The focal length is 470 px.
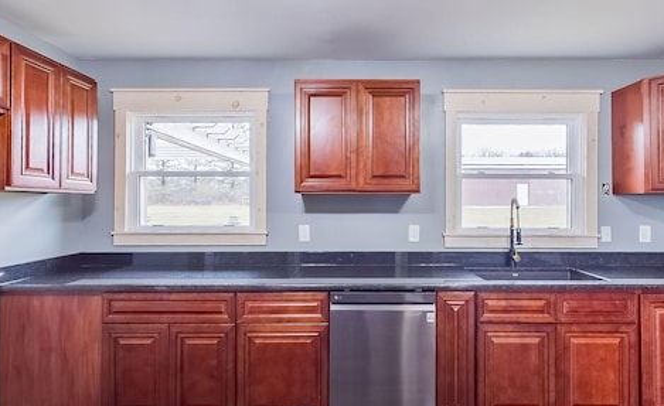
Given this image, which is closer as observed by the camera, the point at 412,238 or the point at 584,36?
the point at 584,36

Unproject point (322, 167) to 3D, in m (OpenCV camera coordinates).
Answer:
(-0.06, -0.23, 3.01)

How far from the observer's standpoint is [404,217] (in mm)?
3362

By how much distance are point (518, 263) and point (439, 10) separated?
5.96 feet

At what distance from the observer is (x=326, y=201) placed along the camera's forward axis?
11.1ft

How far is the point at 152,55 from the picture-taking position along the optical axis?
10.8 ft

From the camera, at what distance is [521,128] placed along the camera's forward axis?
3370mm

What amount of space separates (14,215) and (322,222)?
6.09ft

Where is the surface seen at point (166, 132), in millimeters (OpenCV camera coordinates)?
(-1188, -511, 3467)

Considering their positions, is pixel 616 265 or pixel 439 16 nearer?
pixel 439 16

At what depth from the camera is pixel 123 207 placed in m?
3.41

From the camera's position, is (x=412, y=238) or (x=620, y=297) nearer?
(x=620, y=297)

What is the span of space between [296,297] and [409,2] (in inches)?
67.0

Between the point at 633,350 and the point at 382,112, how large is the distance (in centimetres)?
200

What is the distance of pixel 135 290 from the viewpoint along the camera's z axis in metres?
2.72

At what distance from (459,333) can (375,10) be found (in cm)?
184

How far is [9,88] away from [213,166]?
1.32m

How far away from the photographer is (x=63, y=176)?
109 inches

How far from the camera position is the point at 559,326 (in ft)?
8.72

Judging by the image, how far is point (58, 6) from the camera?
99.3 inches

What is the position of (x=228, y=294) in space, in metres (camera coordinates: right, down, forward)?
(-0.58, 0.52, 2.73)
